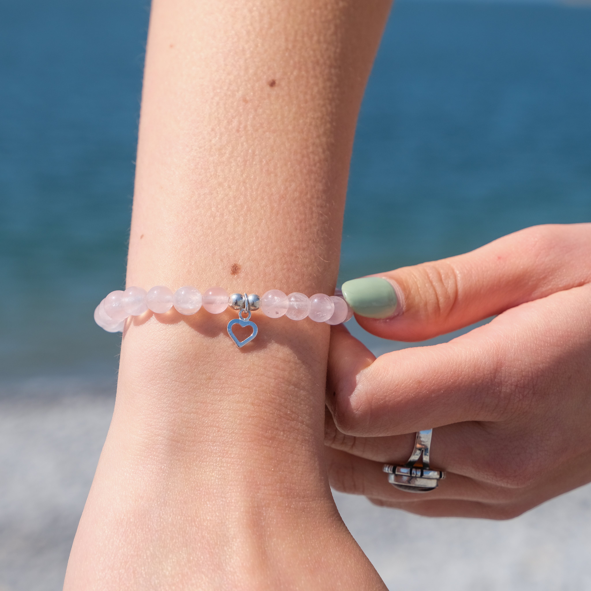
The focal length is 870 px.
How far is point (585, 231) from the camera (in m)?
0.256
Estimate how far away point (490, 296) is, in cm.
24.9
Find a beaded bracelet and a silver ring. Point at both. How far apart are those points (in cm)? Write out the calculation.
Beaded bracelet: at (217, 305), depth ≈ 20.7 cm
Silver ring: at (416, 469), depth ≈ 24.9 cm
Difference in the image plane ≈ 7.1 cm
Depth difference = 24.9 − 20.7 = 4.2 cm
Total distance = √(difference in the image plane² + depth difference²) = √(7.1² + 4.2²) = 8.2 cm
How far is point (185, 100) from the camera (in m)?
0.214
